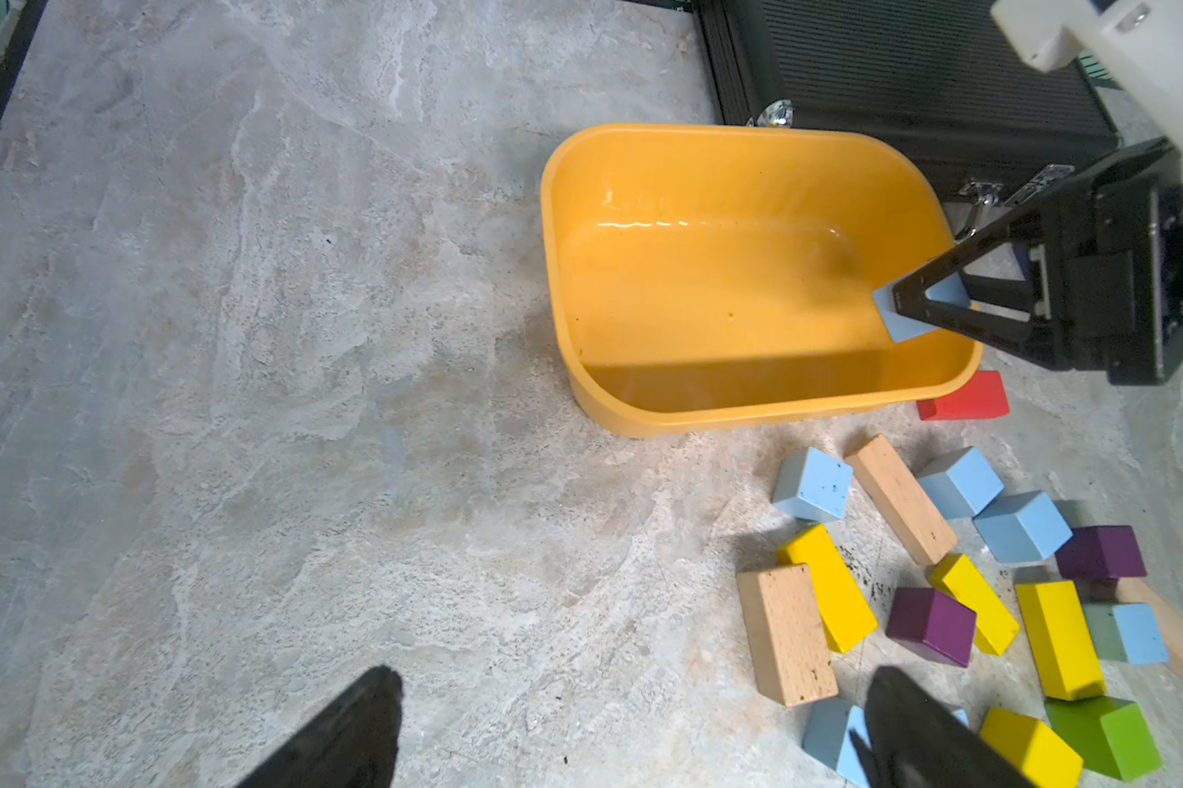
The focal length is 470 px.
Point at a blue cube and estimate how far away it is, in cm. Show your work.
Pixel: (958, 480)
Opposite edges: (934, 503), (987, 463)
Apparent size = √((987 - 934)² + (503 - 463)²) = 66 px
Physical size ≈ 3.8 cm
Depth = focal length · physical size / apparent size = 470 · 3.8 / 66 = 27.1 cm
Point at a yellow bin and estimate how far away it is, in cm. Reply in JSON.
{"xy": [726, 241], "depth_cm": 32.6}
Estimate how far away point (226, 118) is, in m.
0.287
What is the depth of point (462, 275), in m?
0.287
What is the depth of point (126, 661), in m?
0.204
